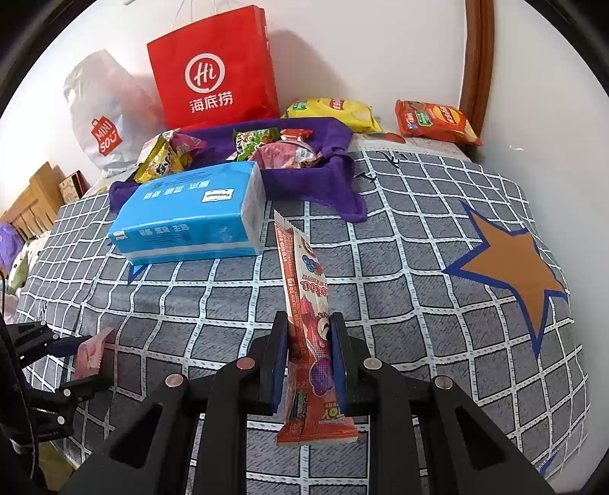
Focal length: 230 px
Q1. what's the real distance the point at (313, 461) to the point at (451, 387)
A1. Close to 10 cm.

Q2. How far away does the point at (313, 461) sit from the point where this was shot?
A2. Depth: 10 cm.

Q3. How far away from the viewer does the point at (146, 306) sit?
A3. Close to 18 cm.

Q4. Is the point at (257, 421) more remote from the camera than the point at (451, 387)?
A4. Yes

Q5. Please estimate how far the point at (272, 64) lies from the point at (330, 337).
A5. It's about 54 cm.

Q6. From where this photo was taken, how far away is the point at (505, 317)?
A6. Around 14 cm.

